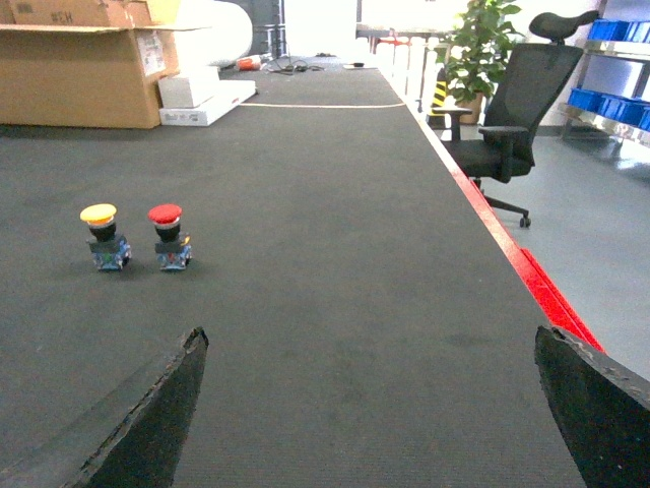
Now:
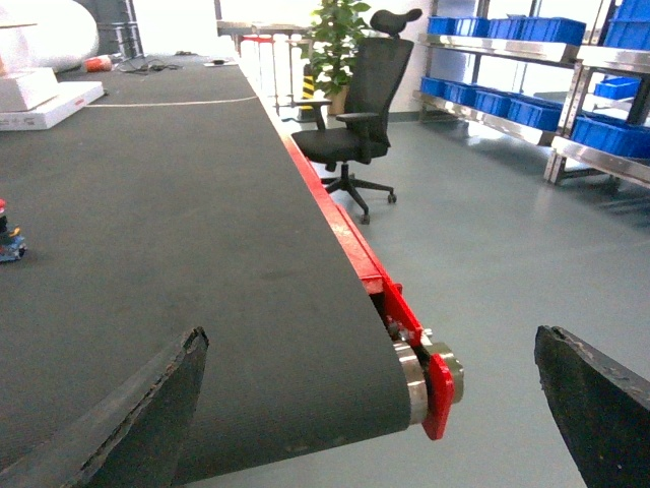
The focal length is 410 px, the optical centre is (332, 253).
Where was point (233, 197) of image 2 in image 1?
[394, 222]
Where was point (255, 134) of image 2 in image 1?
[408, 147]
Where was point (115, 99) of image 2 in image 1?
[265, 98]
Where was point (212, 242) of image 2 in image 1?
[379, 279]
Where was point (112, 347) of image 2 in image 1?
[281, 407]
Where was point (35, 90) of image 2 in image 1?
[201, 89]
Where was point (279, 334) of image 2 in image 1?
[483, 434]
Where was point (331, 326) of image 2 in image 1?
[553, 436]
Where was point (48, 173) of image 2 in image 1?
[208, 172]
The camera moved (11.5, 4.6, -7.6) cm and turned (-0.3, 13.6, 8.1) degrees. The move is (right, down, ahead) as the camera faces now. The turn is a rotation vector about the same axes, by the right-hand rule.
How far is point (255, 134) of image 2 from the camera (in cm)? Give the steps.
In image 1: (408, 147)
Lens distortion: small
Without the rotation = (408, 147) rotated by (0.3, -13.6, -8.1) degrees = (295, 143)
Shift in x = 295 − 255 = 40 px
Pixels from centre = 295 − 332 = -37 px
Depth = (focal length × move right − pixels from centre × move ahead) ÷ shift = (410 × 11.5 − (-37) × (-7.6)) ÷ 40 = (4715 − 281.2) ÷ 40 = 4433.8 ÷ 40 = 110.8 cm
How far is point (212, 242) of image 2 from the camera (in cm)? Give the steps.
In image 1: (379, 279)
Lens distortion: small
Without the rotation = (379, 279) rotated by (0.3, -13.6, -8.1) degrees = (285, 277)
Shift in x = 285 − 212 = 73 px
Pixels from centre = 285 − 332 = -47 px
Depth = (focal length × move right − pixels from centre × move ahead) ÷ shift = (410 × 11.5 − (-47) × (-7.6)) ÷ 73 = (4715 − 357.2) ÷ 73 = 4357.8 ÷ 73 = 59.7 cm
